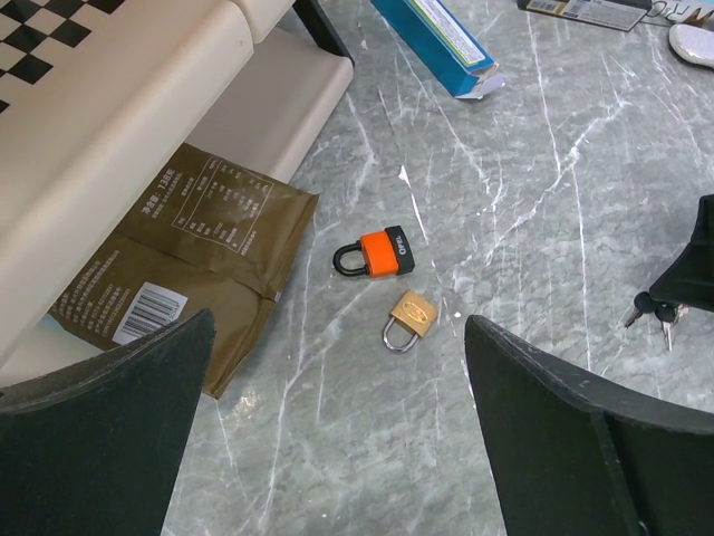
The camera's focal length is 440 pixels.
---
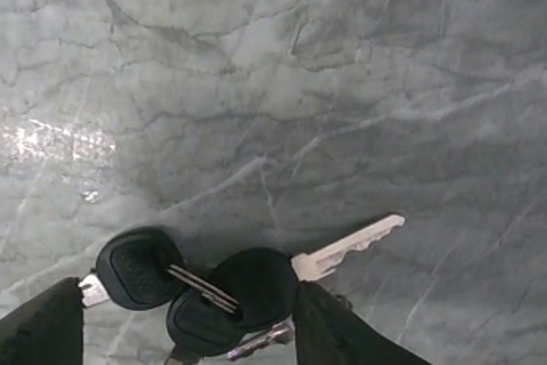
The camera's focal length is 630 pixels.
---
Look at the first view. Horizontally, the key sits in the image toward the right.
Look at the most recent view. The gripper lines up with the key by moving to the left.
